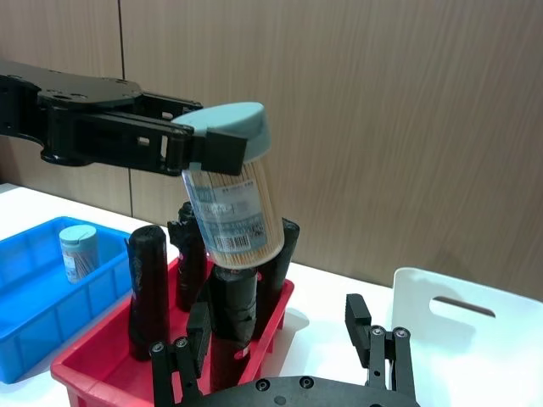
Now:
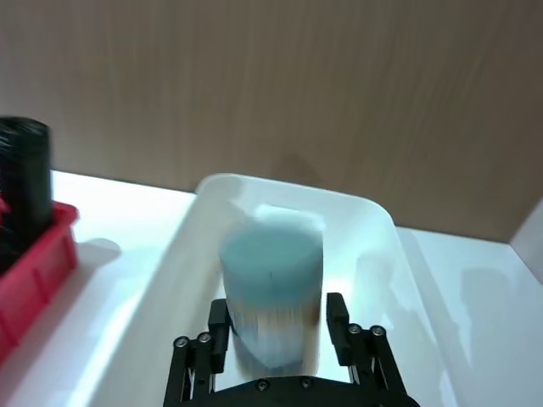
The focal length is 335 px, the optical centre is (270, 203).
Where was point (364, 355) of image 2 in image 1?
on the gripper
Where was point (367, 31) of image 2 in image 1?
[528, 160]
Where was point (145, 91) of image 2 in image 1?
[331, 196]
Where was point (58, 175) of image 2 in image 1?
hidden
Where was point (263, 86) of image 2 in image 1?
[429, 197]
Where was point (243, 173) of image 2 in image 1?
[400, 265]
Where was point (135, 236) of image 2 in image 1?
[317, 310]
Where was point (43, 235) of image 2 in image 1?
[275, 300]
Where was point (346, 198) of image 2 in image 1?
[519, 298]
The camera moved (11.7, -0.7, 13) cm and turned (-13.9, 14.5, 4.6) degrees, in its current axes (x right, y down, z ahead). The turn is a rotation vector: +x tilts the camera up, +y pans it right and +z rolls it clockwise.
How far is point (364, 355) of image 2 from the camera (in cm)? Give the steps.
Match in image 1: it moves with the camera, so can't triangulate
Estimated depth: about 12.7 cm
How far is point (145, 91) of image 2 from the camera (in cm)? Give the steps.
Match in image 1: (331, 196)
Lens distortion: small
Without the rotation = (331, 196) rotated by (13.9, -14.5, -4.6) degrees = (242, 111)
Shift in x = 242 - 145 = 97 px
Pixels from centre = 242 - 270 = -28 px
Depth = (focal length * move right - pixels from centre * move ahead) / shift = (335 * 11.7 - (-28) * 13) / 97 = (3919.5 - (-364)) / 97 = 4283.5 / 97 = 44.2 cm
